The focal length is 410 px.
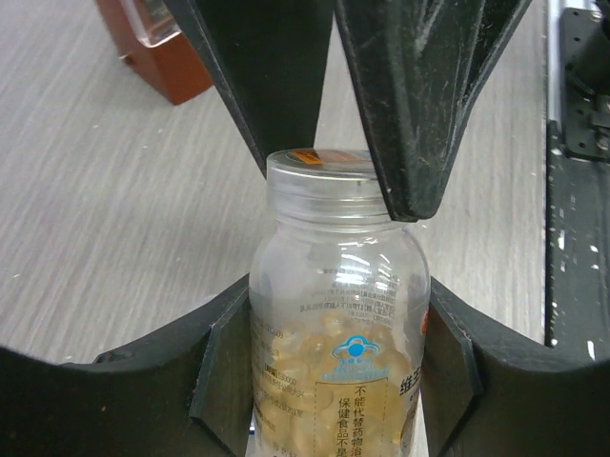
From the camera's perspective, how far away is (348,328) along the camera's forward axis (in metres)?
0.09

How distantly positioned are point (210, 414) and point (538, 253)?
341 mm

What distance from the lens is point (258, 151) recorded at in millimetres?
112

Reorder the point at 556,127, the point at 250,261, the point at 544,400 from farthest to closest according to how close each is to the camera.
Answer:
the point at 556,127, the point at 250,261, the point at 544,400

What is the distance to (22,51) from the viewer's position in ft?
1.52

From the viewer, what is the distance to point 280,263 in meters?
0.10

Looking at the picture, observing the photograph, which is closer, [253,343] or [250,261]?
[253,343]

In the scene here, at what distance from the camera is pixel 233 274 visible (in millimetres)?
352

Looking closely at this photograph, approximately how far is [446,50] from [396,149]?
0.070ft

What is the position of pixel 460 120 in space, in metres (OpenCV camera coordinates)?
(0.035, -0.024, 0.088)

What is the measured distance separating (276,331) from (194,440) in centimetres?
3.1

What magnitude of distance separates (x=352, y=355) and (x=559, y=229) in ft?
1.10

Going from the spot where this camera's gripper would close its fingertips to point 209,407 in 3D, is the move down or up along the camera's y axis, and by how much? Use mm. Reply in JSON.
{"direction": "down", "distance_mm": 17}

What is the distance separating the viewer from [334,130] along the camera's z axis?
0.40 m

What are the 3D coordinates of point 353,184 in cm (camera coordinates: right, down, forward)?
(1.1, -1.0, 9.1)

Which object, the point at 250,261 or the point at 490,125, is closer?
the point at 250,261

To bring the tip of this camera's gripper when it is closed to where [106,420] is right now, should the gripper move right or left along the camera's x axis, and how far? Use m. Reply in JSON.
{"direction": "left", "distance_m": 0.036}

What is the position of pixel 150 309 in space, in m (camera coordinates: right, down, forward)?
(-0.124, 0.066, 0.345)

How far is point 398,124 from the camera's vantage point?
0.248 ft

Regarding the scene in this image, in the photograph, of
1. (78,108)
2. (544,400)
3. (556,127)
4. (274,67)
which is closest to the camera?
(544,400)

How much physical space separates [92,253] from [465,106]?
1.166 ft

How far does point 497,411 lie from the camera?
61 mm

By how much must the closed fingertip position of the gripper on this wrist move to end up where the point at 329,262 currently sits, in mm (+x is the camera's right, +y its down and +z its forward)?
(-5, -11, -53)

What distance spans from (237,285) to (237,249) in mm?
236

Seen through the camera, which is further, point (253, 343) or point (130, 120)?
point (130, 120)

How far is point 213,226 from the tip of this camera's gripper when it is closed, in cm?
24.0

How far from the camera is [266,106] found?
0.11m
